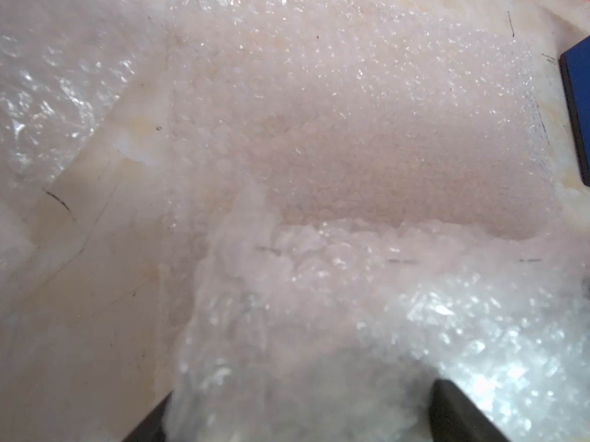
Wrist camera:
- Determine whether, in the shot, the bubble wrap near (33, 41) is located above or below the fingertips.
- Above
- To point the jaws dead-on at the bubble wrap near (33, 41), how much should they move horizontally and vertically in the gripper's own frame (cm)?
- Left by 9.3 cm; up by 8.9 cm
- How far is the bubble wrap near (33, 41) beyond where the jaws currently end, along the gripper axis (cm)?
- ~5.8 cm
